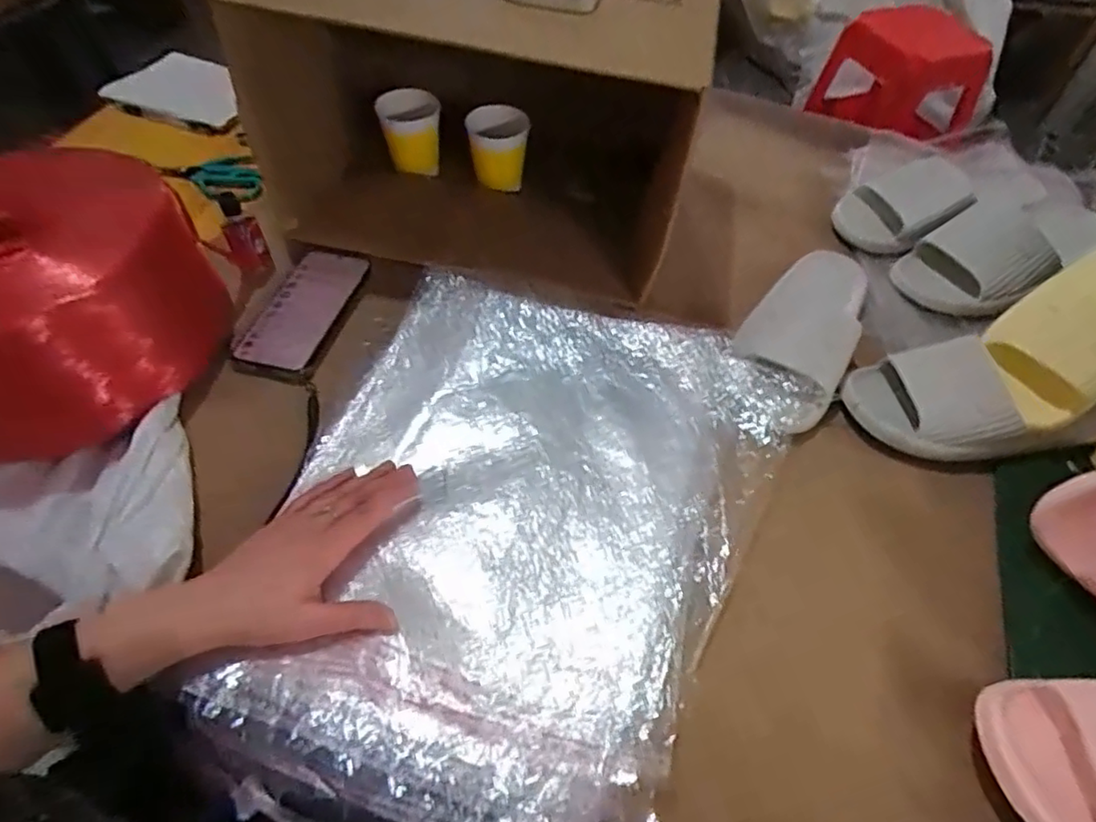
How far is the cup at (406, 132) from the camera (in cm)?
73.6
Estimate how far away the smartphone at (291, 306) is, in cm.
61.8
